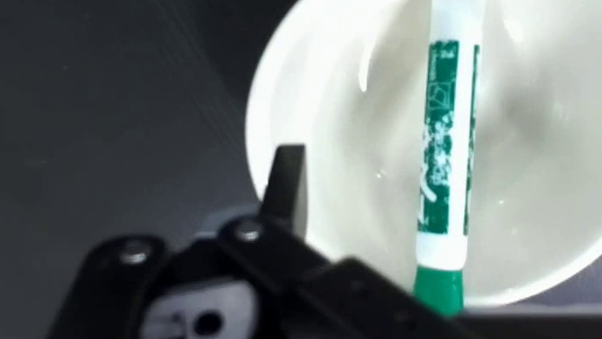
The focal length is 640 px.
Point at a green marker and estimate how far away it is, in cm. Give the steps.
Position in the image: (457, 5)
Endpoints: (422, 150), (472, 154)
Apparent size = √((472 - 422)² + (154 - 150)²) = 50 px
Physical size ≈ 1.6 cm
Distance from the camera = focal length × physical size / apparent size = 640 × 1.6 / 50 = 20.5 cm
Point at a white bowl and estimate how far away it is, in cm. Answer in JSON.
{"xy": [565, 94], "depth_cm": 23.0}
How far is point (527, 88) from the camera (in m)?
0.240
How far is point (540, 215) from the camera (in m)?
0.232
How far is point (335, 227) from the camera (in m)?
0.228
